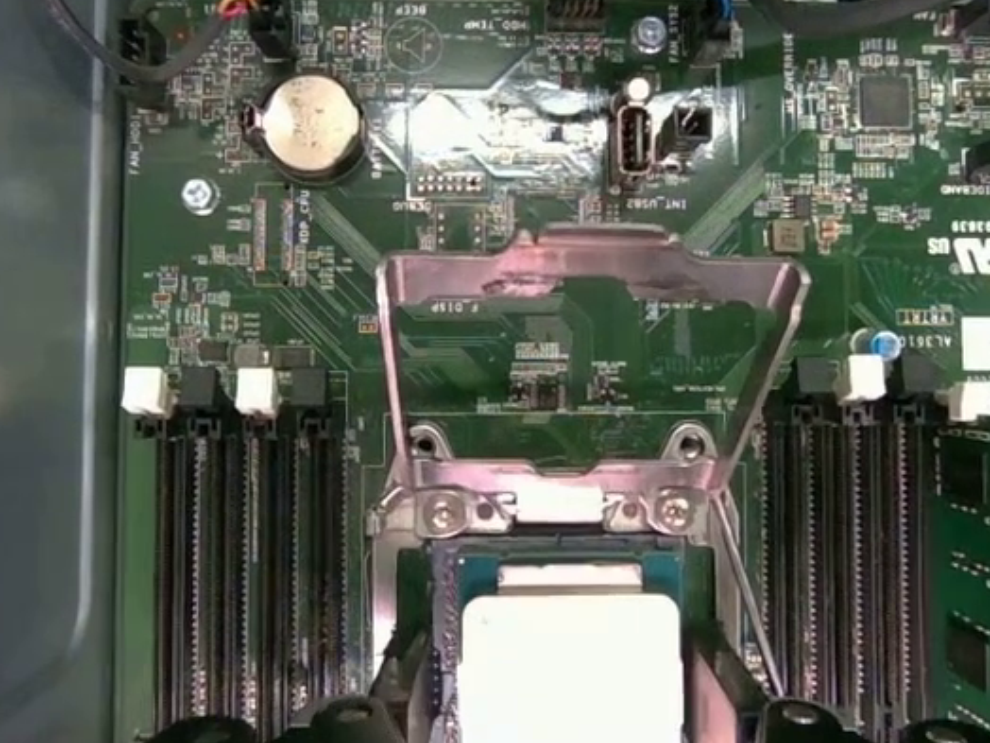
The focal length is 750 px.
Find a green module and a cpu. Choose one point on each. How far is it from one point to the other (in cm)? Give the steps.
Green module: pixel (981, 579), depth: about 13.8 cm
Cpu: pixel (565, 673), depth: about 14.0 cm
Gap across the image: about 8.0 cm
Depth gap = 14.0 - 13.8 = 0.2 cm
Total distance = sqrt(gap across the image^2 + depth gap^2) = sqrt(8.0^2 + 0.2^2) = 8.0 cm
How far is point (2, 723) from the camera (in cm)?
12.1
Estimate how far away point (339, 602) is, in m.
0.15
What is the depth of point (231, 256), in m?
0.16
